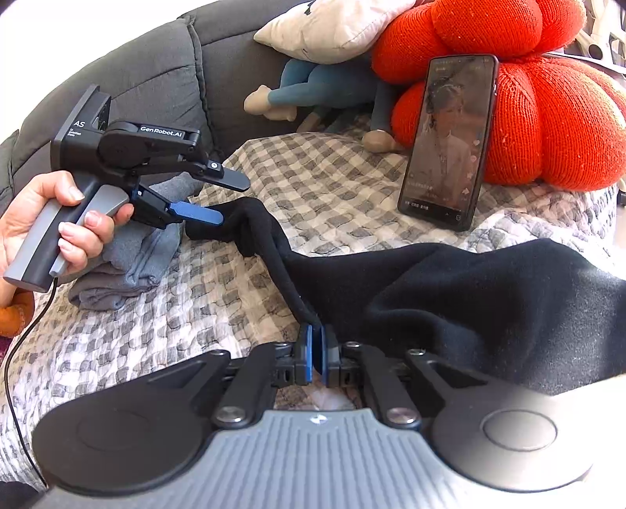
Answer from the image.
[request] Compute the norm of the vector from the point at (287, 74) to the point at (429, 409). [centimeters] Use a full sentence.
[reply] The estimated distance from the point at (429, 409) to the point at (287, 74) is 55.6 cm.
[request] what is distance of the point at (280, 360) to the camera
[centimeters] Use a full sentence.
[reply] Looking through the camera, the point at (280, 360) is about 9.9 cm away.
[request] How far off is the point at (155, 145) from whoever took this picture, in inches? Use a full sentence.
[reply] From where the picture was taken, the point at (155, 145) is about 7.1 in away.
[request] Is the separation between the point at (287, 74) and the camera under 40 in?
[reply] Yep
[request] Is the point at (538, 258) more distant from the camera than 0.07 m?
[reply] Yep
